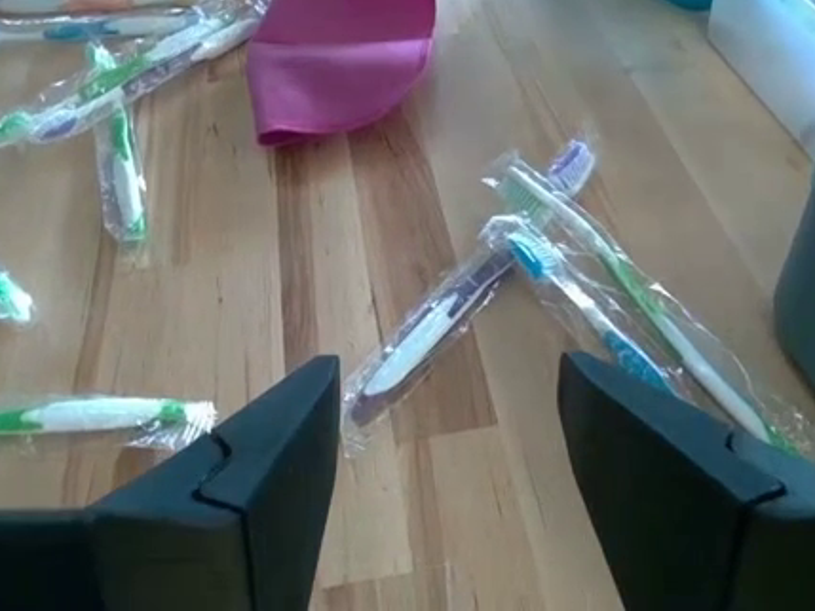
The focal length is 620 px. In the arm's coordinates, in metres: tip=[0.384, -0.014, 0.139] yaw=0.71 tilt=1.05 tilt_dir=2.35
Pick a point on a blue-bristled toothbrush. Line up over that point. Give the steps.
Blue-bristled toothbrush: pixel (534, 251)
Going straight down, the gripper lands at: (479, 574)
Offset right in the picture ~ 0.036 m
Offset up in the picture ~ 0.132 m
Picture right, in the arm's axes = (cos(yaw), sin(yaw)) = (cos(0.71), sin(0.71)) = (0.758, 0.652)
Picture up, in the arm's axes = (-sin(yaw), cos(yaw)) = (-0.652, 0.758)
Move = offset right * picture right + offset up * picture up = 0.036 * (0.758, 0.652) + 0.132 * (-0.652, 0.758) = (-0.059, 0.124) m
Target = tip + move = (0.384, -0.014) + (-0.059, 0.124) = (0.325, 0.110) m
Distance to move = sqrt((-0.059)**2 + 0.124**2) = 0.137 m
Lined up before the move (within 0.02 m)? 0.137 >= 0.02, so no
